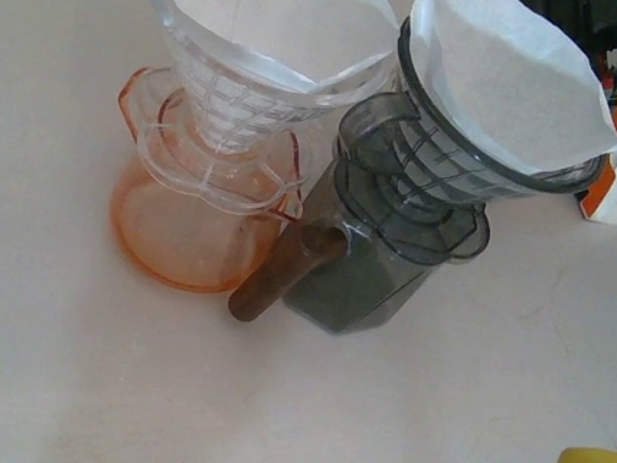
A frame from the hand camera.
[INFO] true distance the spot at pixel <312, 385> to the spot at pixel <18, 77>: 0.276 m
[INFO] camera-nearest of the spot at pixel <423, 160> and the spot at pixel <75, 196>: the spot at pixel <423, 160>
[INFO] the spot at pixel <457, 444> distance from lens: 0.350 m
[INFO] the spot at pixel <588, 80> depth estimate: 0.268 m
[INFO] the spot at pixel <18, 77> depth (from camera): 0.365 m
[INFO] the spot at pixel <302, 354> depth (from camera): 0.339 m
